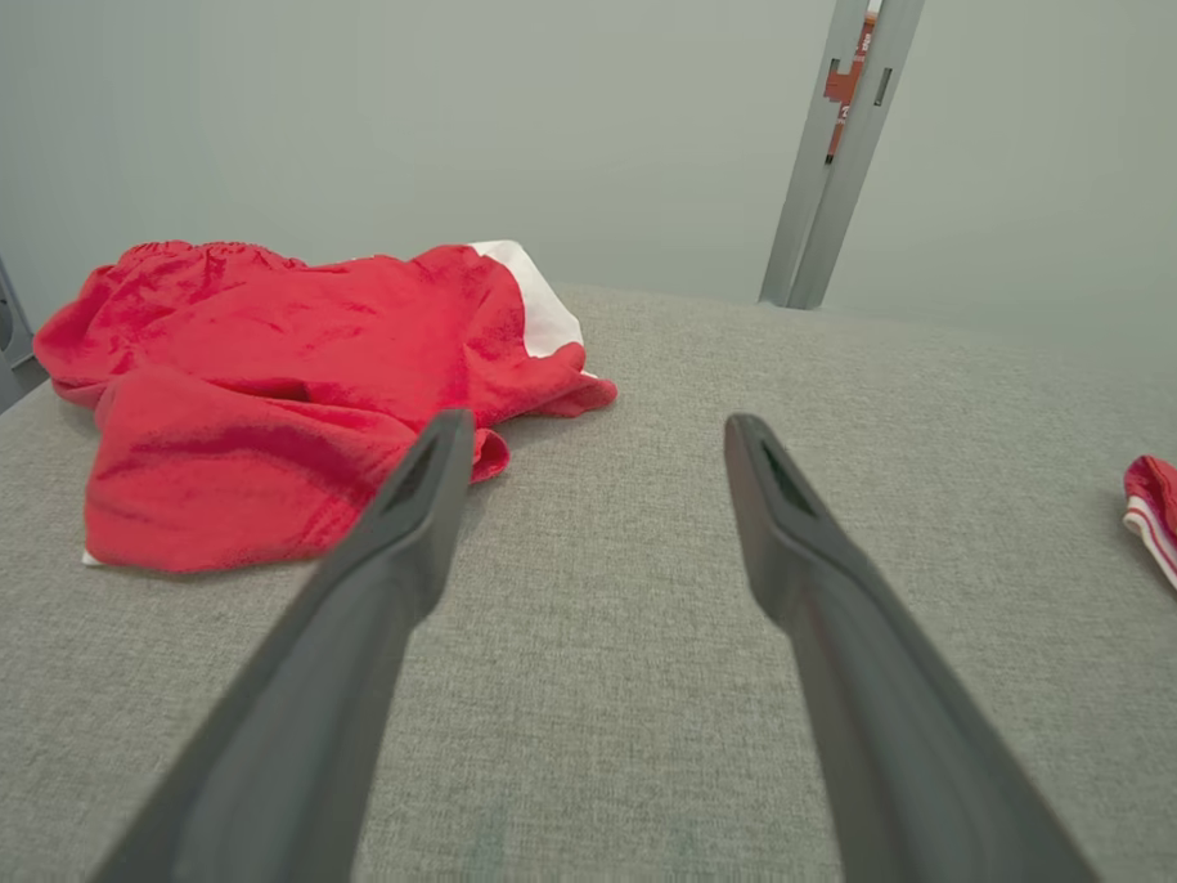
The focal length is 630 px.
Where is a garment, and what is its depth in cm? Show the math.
Position in the image: (261, 370)
Edges: (95, 419), (583, 349)
Apparent size = √((583 - 95)² + (419 - 349)²) = 493 px
Actual size ≈ 18.4 cm
Depth = focal length × actual size / apparent size = 630 × 18.4 / 493 = 23.5 cm
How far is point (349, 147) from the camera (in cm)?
67.2
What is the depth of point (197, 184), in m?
0.705
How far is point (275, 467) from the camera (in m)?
0.211
